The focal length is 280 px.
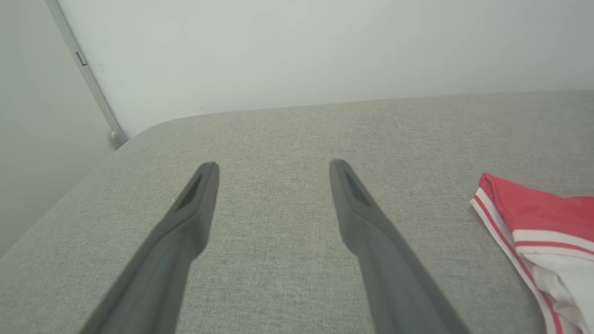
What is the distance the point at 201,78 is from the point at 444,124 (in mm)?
585

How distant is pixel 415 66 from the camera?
0.605 m

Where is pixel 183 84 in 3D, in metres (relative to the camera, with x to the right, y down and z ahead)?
(-0.305, -0.223, 0.725)

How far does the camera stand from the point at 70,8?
0.641 meters

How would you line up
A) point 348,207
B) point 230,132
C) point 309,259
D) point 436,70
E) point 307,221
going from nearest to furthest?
point 348,207
point 309,259
point 307,221
point 230,132
point 436,70

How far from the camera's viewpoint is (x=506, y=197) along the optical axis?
0.221 meters

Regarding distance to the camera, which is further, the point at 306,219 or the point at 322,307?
the point at 306,219

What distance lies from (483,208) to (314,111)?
0.297 metres

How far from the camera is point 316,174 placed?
31.1 cm

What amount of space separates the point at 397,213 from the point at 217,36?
58.5 centimetres

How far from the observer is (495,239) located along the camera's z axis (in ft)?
0.712

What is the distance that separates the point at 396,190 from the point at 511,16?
1.691 feet

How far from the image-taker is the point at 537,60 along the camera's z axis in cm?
56.1

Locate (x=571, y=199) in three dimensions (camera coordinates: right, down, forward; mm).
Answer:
(220, 27, 221)

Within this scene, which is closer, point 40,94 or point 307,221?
point 307,221

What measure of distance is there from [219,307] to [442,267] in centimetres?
16.6

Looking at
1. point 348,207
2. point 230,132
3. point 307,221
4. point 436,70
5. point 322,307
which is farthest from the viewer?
point 436,70

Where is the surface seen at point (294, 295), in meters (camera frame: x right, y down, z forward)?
(-0.002, 0.093, 0.206)

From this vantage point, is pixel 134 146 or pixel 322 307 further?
pixel 134 146

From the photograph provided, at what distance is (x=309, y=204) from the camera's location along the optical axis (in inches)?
10.83

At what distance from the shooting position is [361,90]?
655 millimetres

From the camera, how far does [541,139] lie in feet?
1.017

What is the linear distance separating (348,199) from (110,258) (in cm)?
26.6
